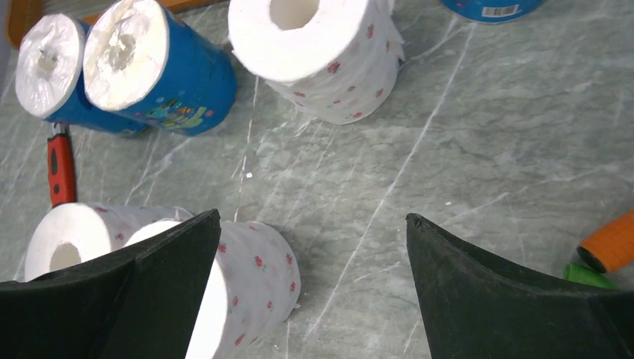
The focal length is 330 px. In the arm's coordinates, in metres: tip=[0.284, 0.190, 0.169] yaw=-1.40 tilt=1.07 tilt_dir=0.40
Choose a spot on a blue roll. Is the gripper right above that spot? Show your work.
Blue roll: pixel (159, 74)
Spot straight below the gripper: (383, 223)
Gap right in the picture ≈ -0.166 m
Gap up in the picture ≈ 0.125 m
Picture right, in the arm's axes = (cos(yaw), sin(yaw)) = (cos(-1.40), sin(-1.40)) = (0.170, -0.985)
Picture up, in the arm's axes = (-sin(yaw), cos(yaw)) = (0.985, 0.170)
Move = gap right × picture right + gap up × picture up = -0.166 × (0.170, -0.985) + 0.125 × (0.985, 0.170) = (0.095, 0.185) m
Goal = tip + move = (0.284, 0.190) + (0.095, 0.185) = (0.379, 0.375) m
Length of the move = √(0.095² + 0.185²) = 0.208 m
Lined up (within 0.02 m)? 0.208 ≥ 0.02, so no
